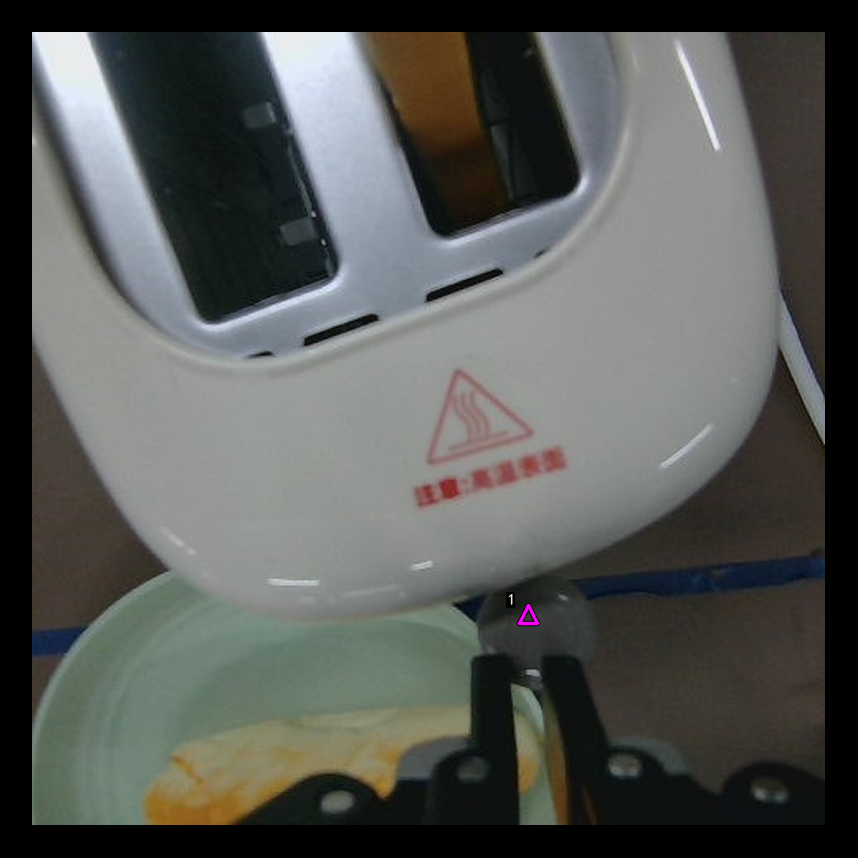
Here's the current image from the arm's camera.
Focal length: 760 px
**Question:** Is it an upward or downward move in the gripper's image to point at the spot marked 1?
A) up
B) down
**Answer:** A

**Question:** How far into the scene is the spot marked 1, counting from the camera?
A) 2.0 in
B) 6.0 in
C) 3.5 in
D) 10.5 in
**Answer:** B

